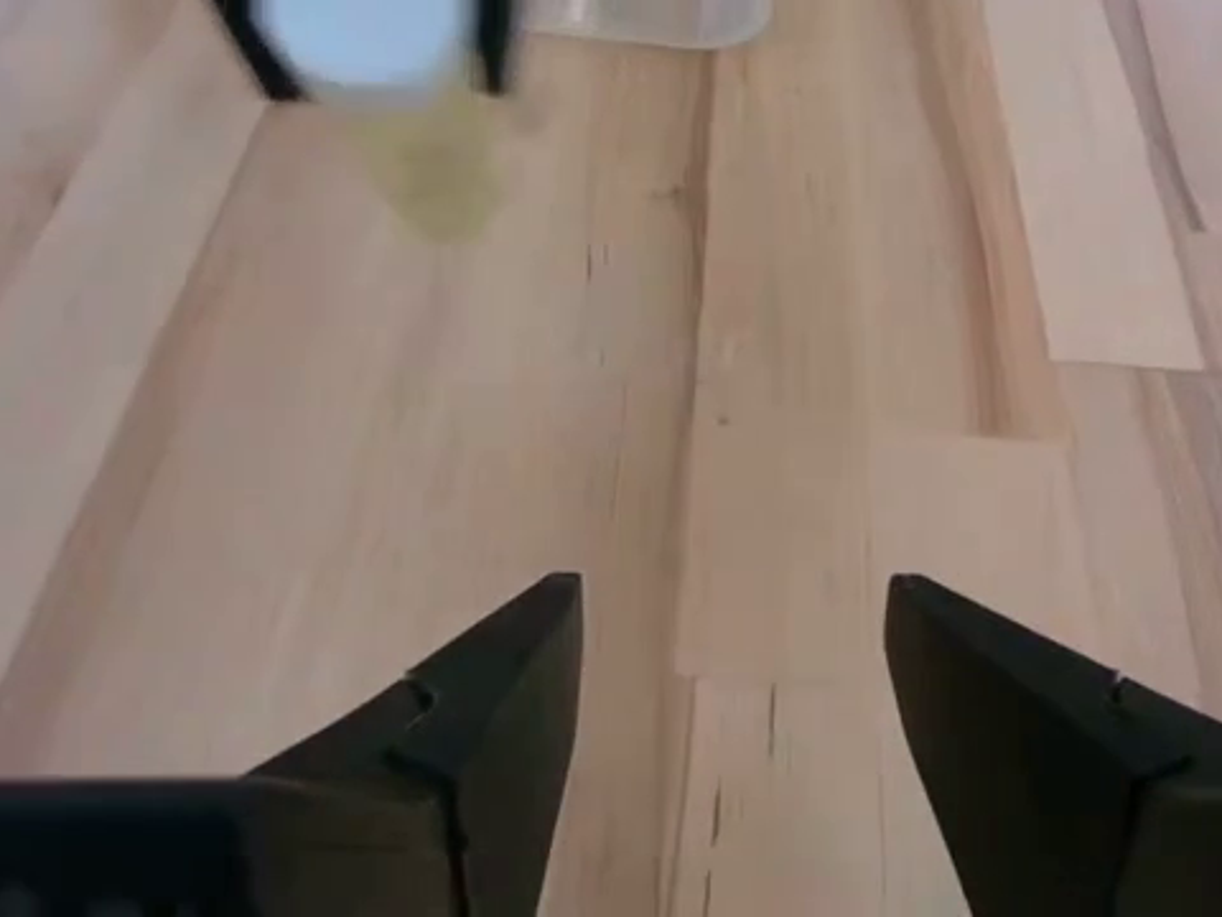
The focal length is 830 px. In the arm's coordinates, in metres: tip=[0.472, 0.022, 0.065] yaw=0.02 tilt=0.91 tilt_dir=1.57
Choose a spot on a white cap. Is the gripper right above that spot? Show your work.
White cap: pixel (370, 52)
Going straight down, the gripper lands at: (710, 733)
Error right in the picture ~ -0.049 m
Error up in the picture ~ 0.056 m
Picture right, in the arm's axes = (cos(yaw), sin(yaw)) = (cos(0.02), sin(0.02)) = (1.000, 0.020)
Picture up, in the arm's axes = (-sin(yaw), cos(yaw)) = (-0.020, 1.000)
Move = error right * picture right + error up * picture up = -0.049 * (1.000, 0.020) + 0.056 * (-0.020, 1.000) = (-0.050, 0.055) m
New position = tip + move = (0.472, 0.022) + (-0.050, 0.055) = (0.422, 0.077) m
Length of the move = sqrt((-0.050)**2 + 0.055**2) = 0.074 m
Lined up (within 0.02 m)? 0.074 >= 0.02, so no
